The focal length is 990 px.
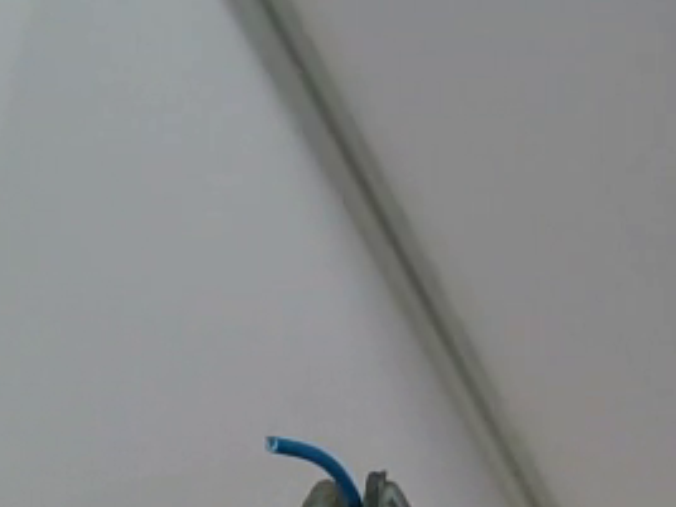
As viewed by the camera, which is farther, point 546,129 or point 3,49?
point 3,49

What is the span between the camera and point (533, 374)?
0.781 m

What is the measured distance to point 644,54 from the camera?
0.511m

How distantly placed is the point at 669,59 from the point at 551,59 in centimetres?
8.7

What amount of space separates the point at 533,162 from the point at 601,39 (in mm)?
120

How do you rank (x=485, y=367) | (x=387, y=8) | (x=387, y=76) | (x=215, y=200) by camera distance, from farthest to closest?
(x=485, y=367)
(x=215, y=200)
(x=387, y=76)
(x=387, y=8)

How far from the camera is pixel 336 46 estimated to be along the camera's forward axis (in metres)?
0.752

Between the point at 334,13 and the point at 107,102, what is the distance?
0.176 metres

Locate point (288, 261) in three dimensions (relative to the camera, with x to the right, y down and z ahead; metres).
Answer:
(-0.039, 0.008, 0.802)

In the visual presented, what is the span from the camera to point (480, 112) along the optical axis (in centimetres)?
65.2

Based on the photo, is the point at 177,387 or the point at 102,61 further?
the point at 177,387

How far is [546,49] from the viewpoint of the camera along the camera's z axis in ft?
1.873

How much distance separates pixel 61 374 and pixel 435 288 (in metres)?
0.306

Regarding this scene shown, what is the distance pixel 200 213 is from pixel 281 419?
0.185m

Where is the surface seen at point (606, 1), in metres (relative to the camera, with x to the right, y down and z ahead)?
(0.138, -0.128, 0.516)

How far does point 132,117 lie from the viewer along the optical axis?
74.6 cm

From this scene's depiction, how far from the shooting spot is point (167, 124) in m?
0.755

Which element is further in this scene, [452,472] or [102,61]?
[452,472]

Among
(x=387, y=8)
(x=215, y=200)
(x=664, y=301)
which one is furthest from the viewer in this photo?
(x=215, y=200)

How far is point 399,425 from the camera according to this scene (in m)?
0.857

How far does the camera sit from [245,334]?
0.799m

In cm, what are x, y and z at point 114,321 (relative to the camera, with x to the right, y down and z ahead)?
(-17.0, 5.3, 76.2)

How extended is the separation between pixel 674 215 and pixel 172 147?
1.242 ft
